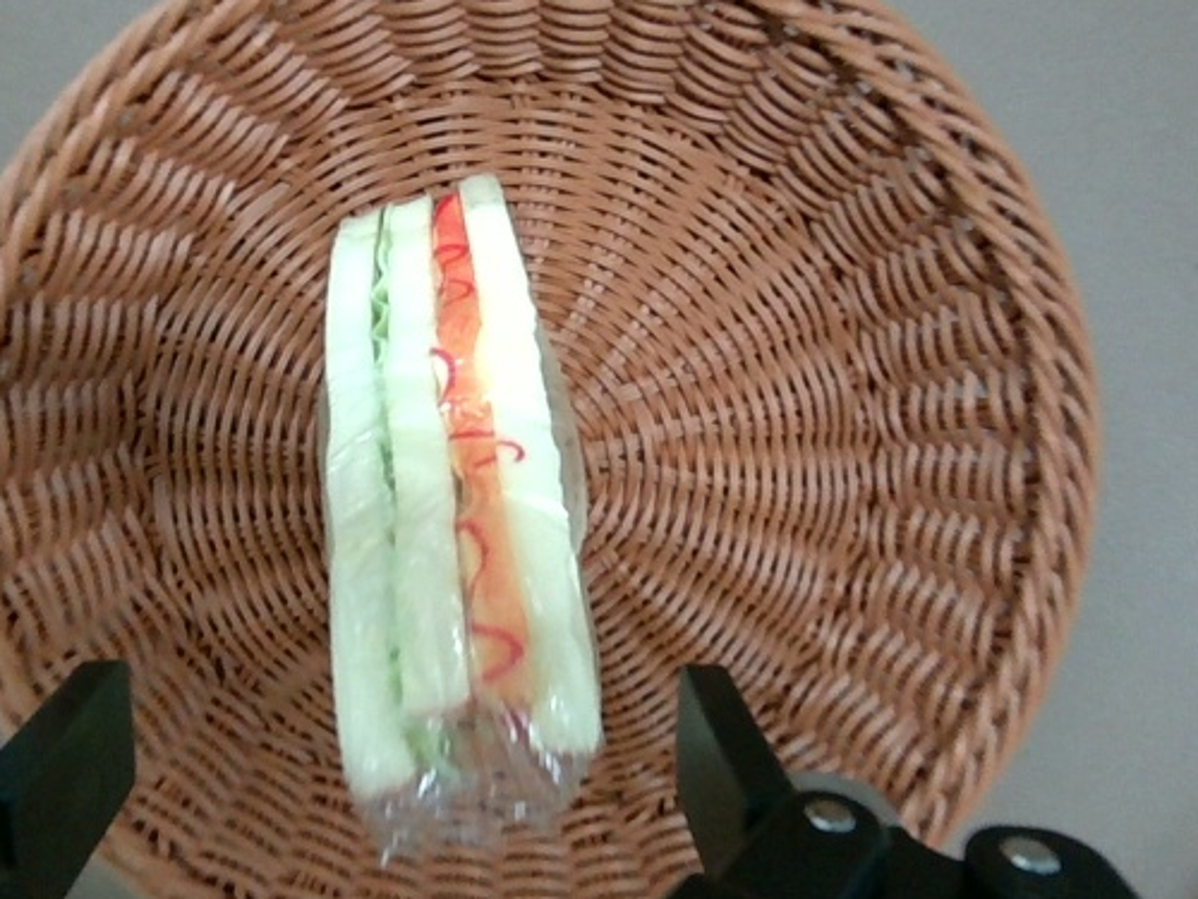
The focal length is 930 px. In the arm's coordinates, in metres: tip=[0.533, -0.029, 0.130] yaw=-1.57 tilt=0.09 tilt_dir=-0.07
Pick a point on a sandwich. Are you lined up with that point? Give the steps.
Sandwich: at (449, 516)
Going straight down, the gripper lands at: (412, 677)
Offset right in the picture ≈ 0.006 m
Offset up in the picture ≈ 0.025 m
Picture right, in the arm's axes = (cos(yaw), sin(yaw)) = (cos(-1.57), sin(-1.57)) = (0.001, -1.000)
Picture up, in the arm's axes = (-sin(yaw), cos(yaw)) = (1.000, 0.001)
Move = offset right × picture right + offset up × picture up = 0.006 × (0.001, -1.000) + 0.025 × (1.000, 0.001) = (0.025, -0.006) m
Target = tip + move = (0.533, -0.029) + (0.025, -0.006) = (0.558, -0.035) m
Distance to move = √(0.025² + (-0.006)²) = 0.026 m
Lined up (within 0.02 m)? 0.026 ≥ 0.02, so no
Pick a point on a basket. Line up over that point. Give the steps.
Basket: at (811, 272)
Going straight down, the gripper lands at: (412, 677)
Offset right in the picture ≈ 0.109 m
Offset up in the picture ≈ 0.075 m
Picture right, in the arm's axes = (cos(yaw), sin(yaw)) = (cos(-1.57), sin(-1.57)) = (0.001, -1.000)
Picture up, in the arm's axes = (-sin(yaw), cos(yaw)) = (1.000, 0.001)
Move = offset right × picture right + offset up × picture up = 0.109 × (0.001, -1.000) + 0.075 × (1.000, 0.001) = (0.075, -0.109) m
Target = tip + move = (0.533, -0.029) + (0.075, -0.109) = (0.608, -0.138) m
Distance to move = √(0.075² + (-0.109)²) = 0.132 m
Lined up to begin with (within 0.02 m)? 0.132 ≥ 0.02, so no
